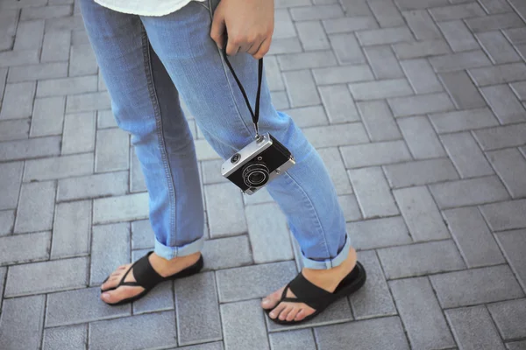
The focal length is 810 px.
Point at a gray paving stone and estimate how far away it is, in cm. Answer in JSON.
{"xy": [476, 286], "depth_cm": 182.5}
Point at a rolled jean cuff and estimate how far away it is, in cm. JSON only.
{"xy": [178, 249], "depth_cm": 175.3}
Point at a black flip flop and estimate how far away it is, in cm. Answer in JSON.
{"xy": [150, 277], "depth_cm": 180.6}
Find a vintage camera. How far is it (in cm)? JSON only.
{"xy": [258, 164], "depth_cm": 139.2}
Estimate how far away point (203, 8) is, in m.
1.24
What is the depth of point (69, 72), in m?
2.38
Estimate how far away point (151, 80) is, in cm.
146.8
